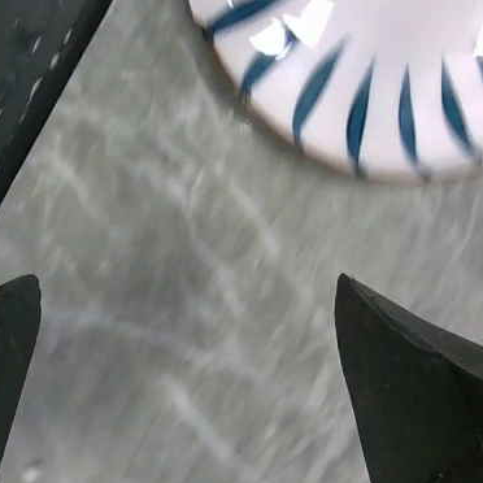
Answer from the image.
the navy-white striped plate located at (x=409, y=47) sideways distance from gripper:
Right by 9.4 centimeters
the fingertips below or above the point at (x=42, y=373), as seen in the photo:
Above
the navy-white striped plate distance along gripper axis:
11.8 centimeters
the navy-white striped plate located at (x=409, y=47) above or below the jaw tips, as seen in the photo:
Above
